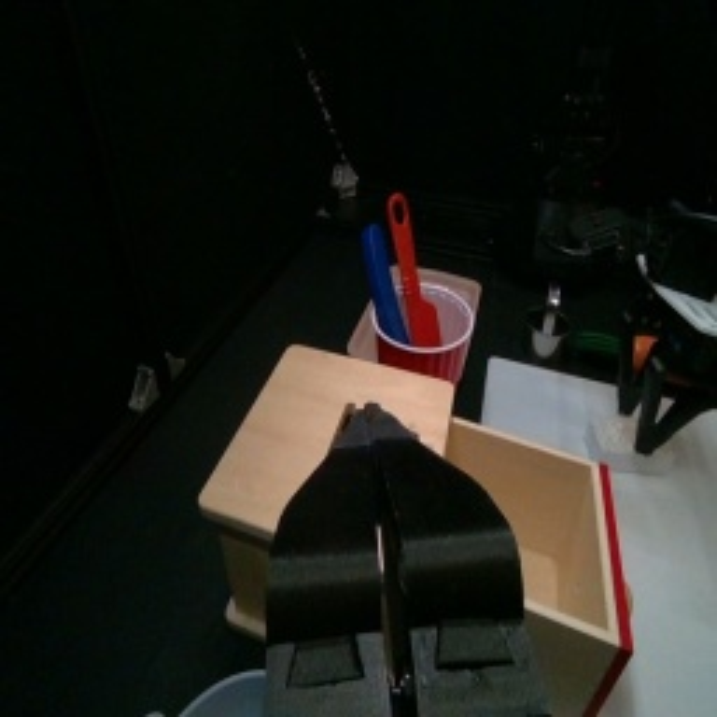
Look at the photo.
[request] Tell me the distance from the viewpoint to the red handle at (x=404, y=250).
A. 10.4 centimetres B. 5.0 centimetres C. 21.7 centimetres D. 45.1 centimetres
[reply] D. 45.1 centimetres
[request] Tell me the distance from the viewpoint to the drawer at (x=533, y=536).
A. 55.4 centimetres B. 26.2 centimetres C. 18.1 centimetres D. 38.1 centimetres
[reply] D. 38.1 centimetres
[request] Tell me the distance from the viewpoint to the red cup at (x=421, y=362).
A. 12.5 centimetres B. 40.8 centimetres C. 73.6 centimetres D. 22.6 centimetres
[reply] B. 40.8 centimetres
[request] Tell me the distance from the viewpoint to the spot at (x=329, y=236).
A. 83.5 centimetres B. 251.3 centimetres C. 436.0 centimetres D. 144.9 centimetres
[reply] A. 83.5 centimetres
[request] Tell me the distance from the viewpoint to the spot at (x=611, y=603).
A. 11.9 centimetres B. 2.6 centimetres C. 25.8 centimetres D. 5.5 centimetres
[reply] C. 25.8 centimetres
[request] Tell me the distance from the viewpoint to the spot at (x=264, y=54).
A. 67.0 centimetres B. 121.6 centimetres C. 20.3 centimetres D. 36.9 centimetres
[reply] A. 67.0 centimetres
